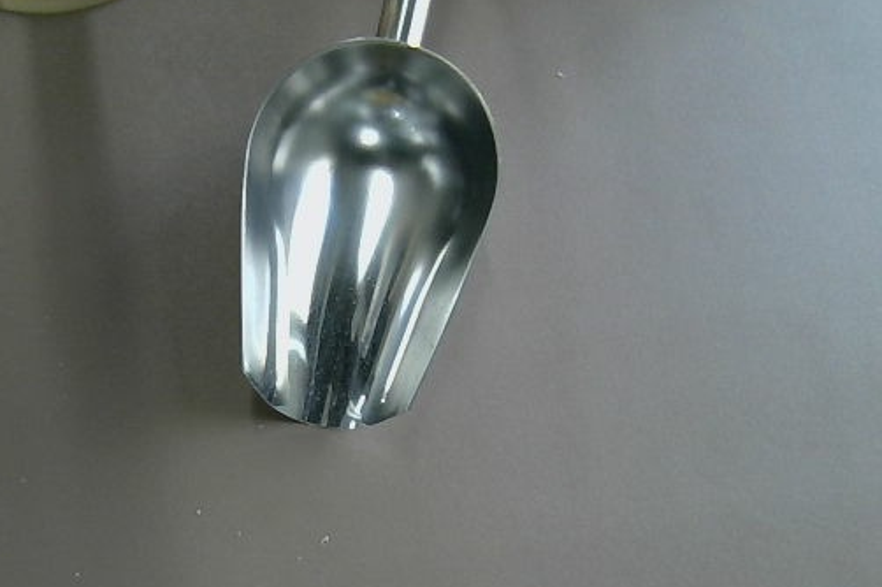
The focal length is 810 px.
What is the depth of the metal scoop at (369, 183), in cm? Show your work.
True size: about 14.7 cm
Opposite edges: (369, 37), (369, 424)
Size in pixels = 424 - 37 = 387 px
Distance from the camera = focal length * true size / size in pixels = 810 * 14.7 / 387 = 30.8 cm
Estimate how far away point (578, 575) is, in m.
0.340
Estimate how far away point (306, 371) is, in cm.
32.7
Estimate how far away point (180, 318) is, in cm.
34.1
